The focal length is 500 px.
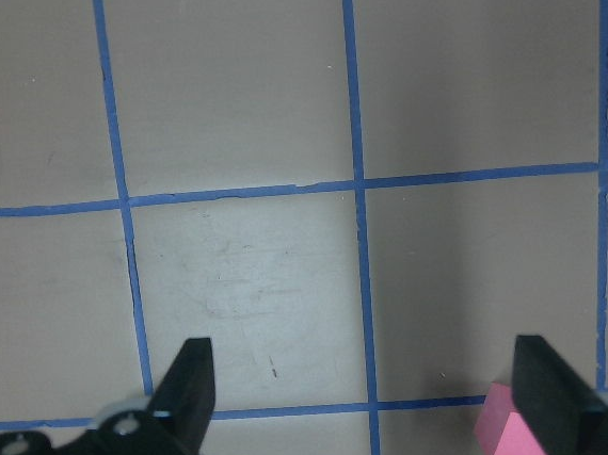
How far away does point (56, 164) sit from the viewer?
506mm

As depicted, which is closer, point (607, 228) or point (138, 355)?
point (607, 228)

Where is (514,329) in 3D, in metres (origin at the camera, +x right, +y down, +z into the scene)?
(0.215, 0.105, 0.501)

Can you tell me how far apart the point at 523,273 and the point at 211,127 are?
342 mm

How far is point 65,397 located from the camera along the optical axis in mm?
545

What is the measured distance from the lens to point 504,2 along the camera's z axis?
457mm

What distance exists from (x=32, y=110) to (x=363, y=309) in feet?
1.25

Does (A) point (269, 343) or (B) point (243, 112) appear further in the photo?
(A) point (269, 343)

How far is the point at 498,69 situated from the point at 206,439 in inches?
19.01

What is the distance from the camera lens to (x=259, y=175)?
19.49 inches

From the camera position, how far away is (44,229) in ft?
1.70

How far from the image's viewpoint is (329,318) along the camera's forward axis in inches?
20.18

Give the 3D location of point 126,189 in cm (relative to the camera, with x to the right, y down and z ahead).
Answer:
(-17.7, -3.8, 50.6)

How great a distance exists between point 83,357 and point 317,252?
272mm

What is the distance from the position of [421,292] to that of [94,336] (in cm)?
34.3

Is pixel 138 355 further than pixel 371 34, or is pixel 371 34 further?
pixel 138 355

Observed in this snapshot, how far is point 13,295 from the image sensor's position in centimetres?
53.0

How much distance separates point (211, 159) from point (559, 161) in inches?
13.37

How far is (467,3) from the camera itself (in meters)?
0.46

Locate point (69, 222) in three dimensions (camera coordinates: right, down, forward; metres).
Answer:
(-0.236, -0.005, 0.514)

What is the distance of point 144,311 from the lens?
0.52 metres
